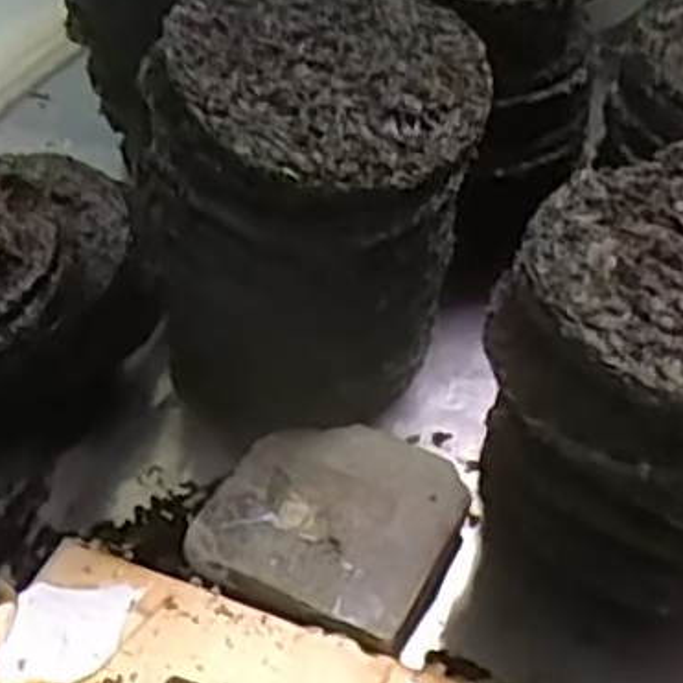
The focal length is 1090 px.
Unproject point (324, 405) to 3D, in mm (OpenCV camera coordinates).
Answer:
(-12, 48, 809)

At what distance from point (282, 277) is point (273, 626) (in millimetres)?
214

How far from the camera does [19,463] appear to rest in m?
0.743

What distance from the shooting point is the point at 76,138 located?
111.5cm

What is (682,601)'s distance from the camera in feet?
2.457

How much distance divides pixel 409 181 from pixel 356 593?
252mm

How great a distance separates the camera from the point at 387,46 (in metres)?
0.671

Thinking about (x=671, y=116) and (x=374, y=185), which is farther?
(x=671, y=116)

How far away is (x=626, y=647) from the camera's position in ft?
2.508

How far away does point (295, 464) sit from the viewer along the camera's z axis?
0.742 meters

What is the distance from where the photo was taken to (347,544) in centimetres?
69.4

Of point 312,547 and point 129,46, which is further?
point 129,46

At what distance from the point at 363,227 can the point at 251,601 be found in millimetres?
245

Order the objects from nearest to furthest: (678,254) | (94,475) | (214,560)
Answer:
(678,254) → (214,560) → (94,475)

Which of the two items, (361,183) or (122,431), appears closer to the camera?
(361,183)

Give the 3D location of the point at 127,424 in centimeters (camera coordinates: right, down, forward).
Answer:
(-16.1, 6.3, 82.1)

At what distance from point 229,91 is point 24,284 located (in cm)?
18.2

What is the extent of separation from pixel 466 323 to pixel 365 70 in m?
0.274

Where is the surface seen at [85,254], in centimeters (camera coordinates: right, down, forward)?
(-18.2, -6.2, 77.2)

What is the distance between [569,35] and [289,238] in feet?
1.053

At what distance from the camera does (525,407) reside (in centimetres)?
59.3

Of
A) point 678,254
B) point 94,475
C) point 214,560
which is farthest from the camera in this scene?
point 94,475

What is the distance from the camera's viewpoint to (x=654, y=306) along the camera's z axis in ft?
1.888
